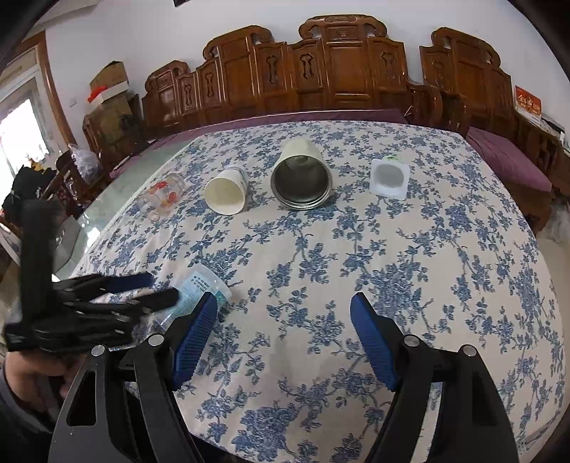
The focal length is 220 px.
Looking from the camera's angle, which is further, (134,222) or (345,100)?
(345,100)

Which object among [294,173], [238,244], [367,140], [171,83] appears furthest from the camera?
[171,83]

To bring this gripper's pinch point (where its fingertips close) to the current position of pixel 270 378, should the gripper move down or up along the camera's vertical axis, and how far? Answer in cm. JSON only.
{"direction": "down", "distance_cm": 9.7}

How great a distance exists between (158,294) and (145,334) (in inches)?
5.21

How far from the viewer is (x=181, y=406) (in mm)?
164

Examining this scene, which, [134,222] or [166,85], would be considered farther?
[166,85]

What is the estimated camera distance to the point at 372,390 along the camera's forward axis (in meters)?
0.155

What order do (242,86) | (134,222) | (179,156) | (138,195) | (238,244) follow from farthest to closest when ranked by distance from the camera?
1. (242,86)
2. (179,156)
3. (138,195)
4. (134,222)
5. (238,244)

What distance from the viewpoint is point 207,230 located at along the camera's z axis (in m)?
0.352

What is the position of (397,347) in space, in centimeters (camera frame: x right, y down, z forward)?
(4.4, 4.2, 7.0)

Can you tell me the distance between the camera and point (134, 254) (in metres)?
0.346

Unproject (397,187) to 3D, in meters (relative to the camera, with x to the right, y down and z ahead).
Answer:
(0.181, -0.084, 0.310)

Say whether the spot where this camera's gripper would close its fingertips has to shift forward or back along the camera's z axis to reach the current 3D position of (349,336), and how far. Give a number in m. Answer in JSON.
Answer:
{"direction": "forward", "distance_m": 0.069}

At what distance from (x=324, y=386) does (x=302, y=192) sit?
0.277m

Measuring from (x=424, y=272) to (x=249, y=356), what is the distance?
22.2cm

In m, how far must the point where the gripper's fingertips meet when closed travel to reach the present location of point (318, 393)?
0.114

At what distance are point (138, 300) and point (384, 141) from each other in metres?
0.588

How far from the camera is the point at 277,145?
21.46 inches

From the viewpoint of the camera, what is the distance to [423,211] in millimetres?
294

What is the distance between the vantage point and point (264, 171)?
45.2 centimetres

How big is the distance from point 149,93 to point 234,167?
74.72 inches

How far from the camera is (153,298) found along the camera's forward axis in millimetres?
153

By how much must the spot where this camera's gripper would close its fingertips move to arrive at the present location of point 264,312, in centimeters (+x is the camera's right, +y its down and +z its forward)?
(-2.2, 4.4, 10.5)

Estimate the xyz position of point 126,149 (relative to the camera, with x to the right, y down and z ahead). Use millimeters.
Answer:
(-1344, -777, 1397)

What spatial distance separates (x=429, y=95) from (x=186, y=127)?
164.8cm

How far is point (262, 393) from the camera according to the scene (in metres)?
0.172
